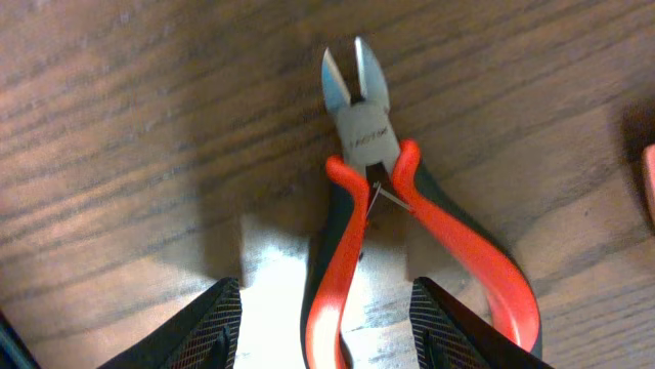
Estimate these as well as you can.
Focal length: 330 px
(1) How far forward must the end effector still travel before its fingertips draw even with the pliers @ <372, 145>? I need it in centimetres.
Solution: Approx. 1.1 centimetres.
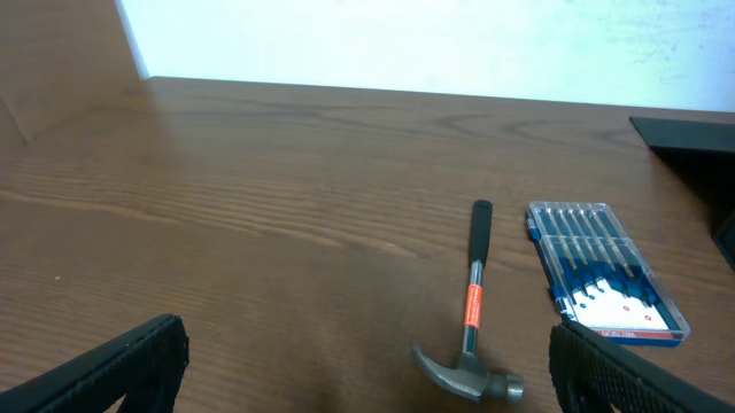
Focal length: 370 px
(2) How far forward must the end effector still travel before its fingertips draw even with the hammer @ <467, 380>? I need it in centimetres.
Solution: Approx. 7.6 centimetres.
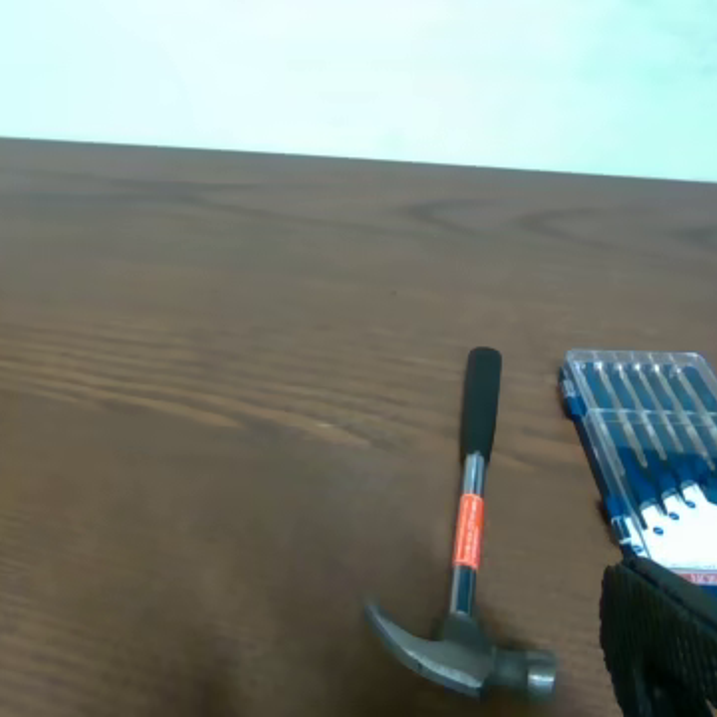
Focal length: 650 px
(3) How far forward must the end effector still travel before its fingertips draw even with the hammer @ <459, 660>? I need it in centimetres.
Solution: Approx. 7.6 centimetres.
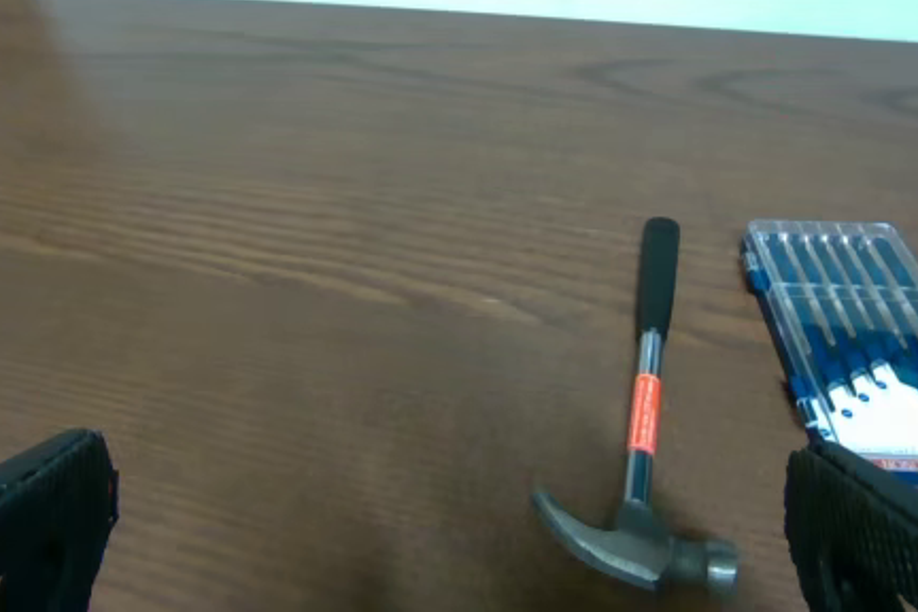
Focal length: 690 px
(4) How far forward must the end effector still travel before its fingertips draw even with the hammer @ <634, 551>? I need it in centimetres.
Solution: Approx. 7.6 centimetres.
